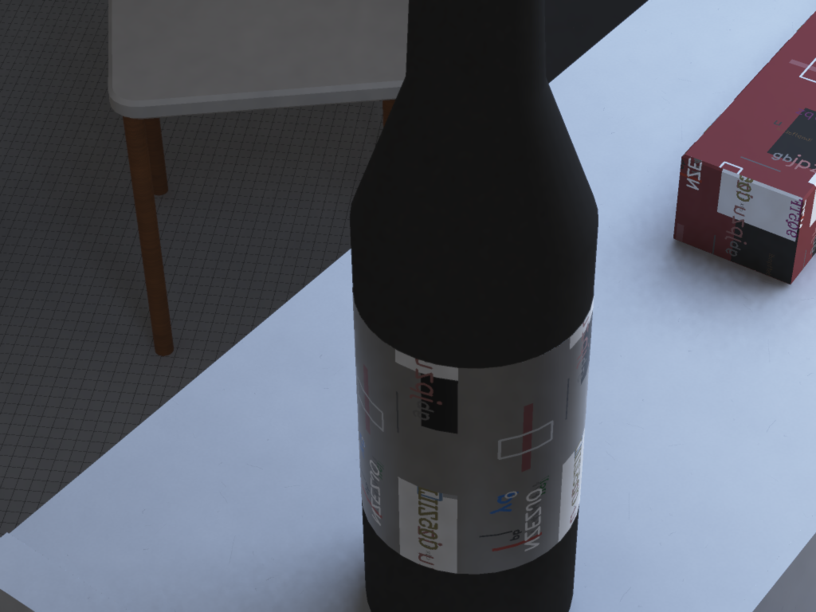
So how far away from us is the spot at pixel x=298, y=267 in this picture, in inches? -> 117.8 inches
So how far away from us is the spot at pixel x=324, y=56 in this picture, in inches? -> 102.7 inches
So how far away from us is the spot at pixel x=591, y=225 in this picture, in inches? -> 18.1 inches
So how far away from us is the spot at pixel x=253, y=123 in this picture, in inches? -> 128.7 inches
So how far away from us is the spot at pixel x=452, y=250 in this picture, in inches? -> 17.4 inches
